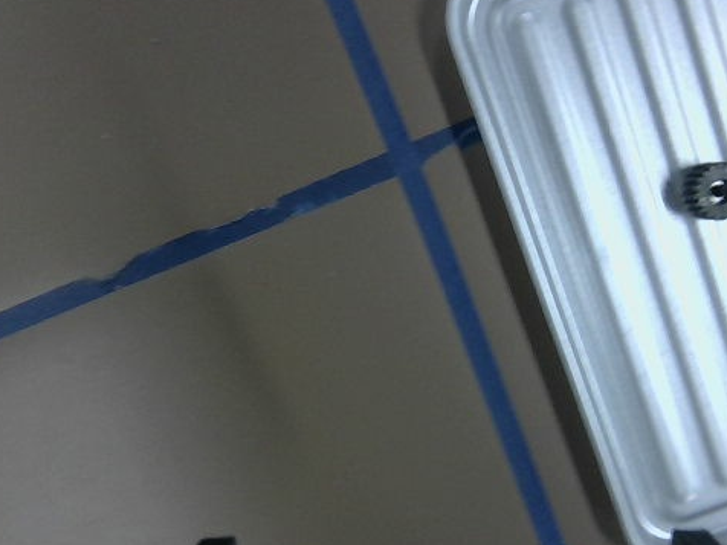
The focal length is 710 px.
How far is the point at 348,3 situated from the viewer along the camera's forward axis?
267 mm

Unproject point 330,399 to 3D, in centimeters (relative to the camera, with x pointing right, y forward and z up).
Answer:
(-1.3, 28.9, -5.2)

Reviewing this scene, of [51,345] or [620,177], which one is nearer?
[620,177]

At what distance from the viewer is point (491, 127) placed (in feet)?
0.849

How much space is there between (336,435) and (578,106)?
0.529 ft

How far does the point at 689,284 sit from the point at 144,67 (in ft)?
0.741

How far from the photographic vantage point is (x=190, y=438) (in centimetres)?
29.5

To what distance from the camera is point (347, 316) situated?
0.933ft

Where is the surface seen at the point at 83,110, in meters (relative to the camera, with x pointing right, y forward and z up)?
(-0.107, 0.278, 0.062)

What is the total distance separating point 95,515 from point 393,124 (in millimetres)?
204

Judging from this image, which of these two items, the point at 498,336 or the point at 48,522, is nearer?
the point at 498,336

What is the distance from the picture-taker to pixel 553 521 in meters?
0.292

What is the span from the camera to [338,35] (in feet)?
0.884

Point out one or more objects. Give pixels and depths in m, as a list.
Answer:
- gear (710, 188): 0.257 m

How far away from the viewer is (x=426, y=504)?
29.4 centimetres

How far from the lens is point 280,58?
0.272 meters

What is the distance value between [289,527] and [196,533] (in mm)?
40
